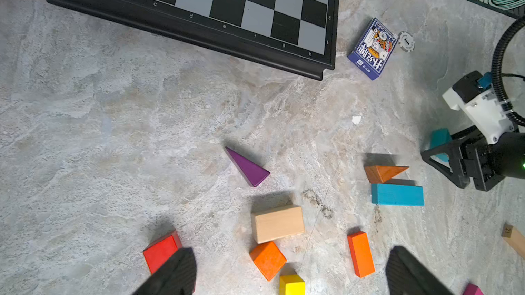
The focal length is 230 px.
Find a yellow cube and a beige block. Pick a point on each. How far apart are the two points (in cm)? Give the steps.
Yellow cube: pixel (292, 284), depth ≈ 27.0 cm
Beige block: pixel (278, 222), depth ≈ 27.5 cm
Offset in the image plane ≈ 6.7 cm
Depth offset = 27.5 - 27.0 = 0.5 cm
Distance = √(offset in the image plane² + depth offset²) = √(6.7² + 0.5²) = 6.7 cm
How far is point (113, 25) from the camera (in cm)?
28.6
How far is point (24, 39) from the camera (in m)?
0.255
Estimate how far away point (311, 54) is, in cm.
32.2
